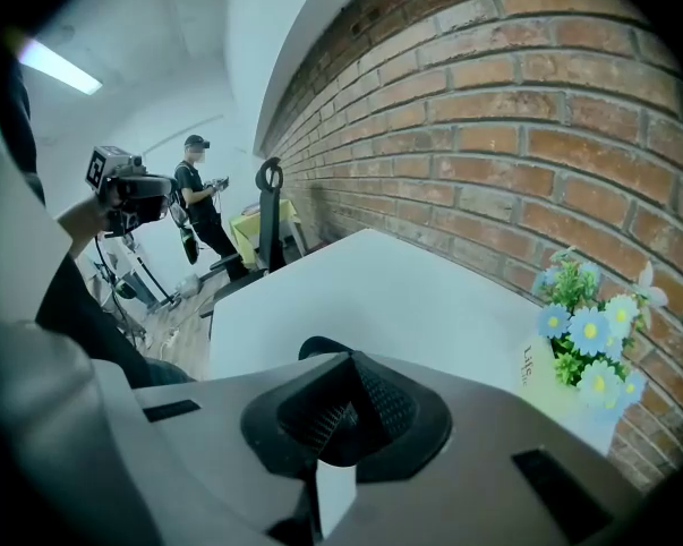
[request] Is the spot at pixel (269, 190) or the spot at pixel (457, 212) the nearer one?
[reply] The spot at pixel (457, 212).
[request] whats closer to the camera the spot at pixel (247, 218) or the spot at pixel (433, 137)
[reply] The spot at pixel (433, 137).
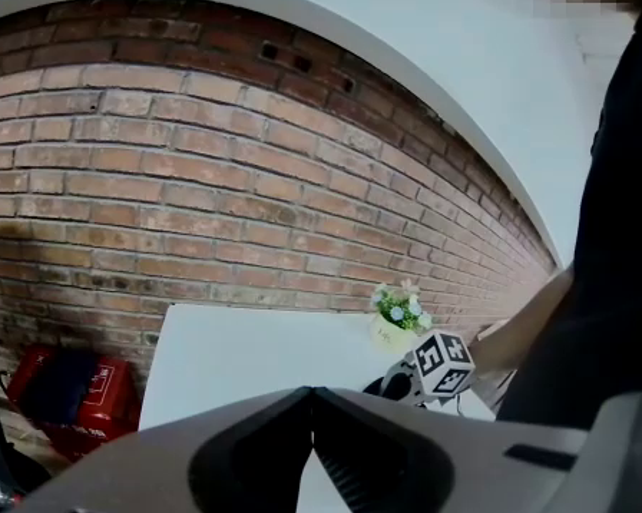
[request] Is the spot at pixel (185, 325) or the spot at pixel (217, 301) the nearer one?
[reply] The spot at pixel (185, 325).
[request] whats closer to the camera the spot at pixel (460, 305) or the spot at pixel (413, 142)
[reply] The spot at pixel (413, 142).
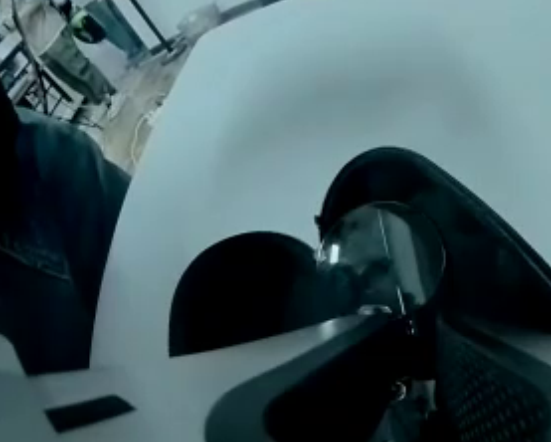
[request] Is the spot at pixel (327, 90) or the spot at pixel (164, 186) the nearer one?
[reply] The spot at pixel (327, 90).
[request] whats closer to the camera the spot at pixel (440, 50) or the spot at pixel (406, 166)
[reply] The spot at pixel (406, 166).
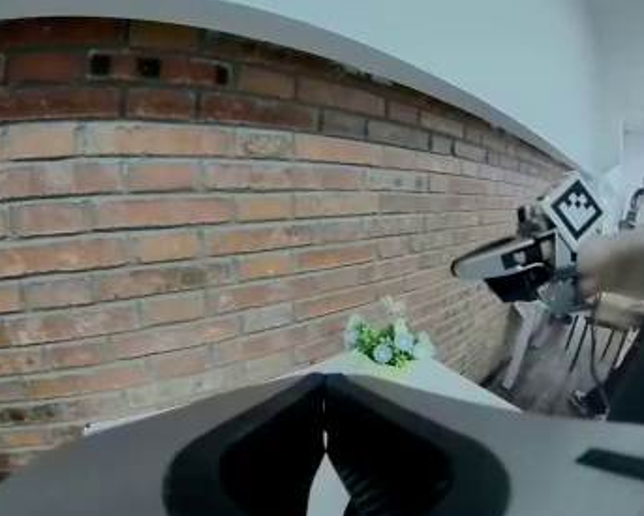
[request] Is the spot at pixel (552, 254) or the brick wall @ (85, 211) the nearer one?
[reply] The spot at pixel (552, 254).
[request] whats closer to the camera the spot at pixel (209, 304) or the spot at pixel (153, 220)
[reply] The spot at pixel (153, 220).
